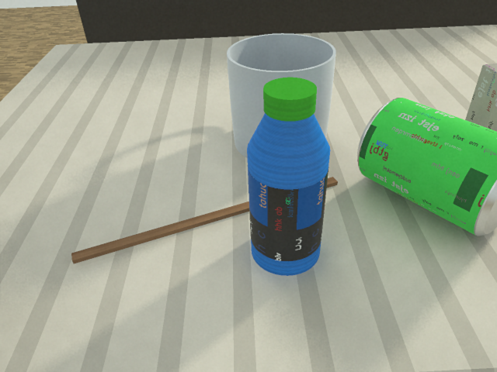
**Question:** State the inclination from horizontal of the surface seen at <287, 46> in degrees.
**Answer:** 90

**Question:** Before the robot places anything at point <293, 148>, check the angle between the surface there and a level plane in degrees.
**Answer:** 64

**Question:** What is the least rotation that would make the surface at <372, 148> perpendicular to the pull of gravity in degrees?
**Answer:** 74

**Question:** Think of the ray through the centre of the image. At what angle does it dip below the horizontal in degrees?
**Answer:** 38

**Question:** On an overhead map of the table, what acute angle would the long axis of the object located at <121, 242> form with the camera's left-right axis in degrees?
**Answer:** 23

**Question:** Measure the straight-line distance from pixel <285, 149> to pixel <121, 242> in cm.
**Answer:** 16

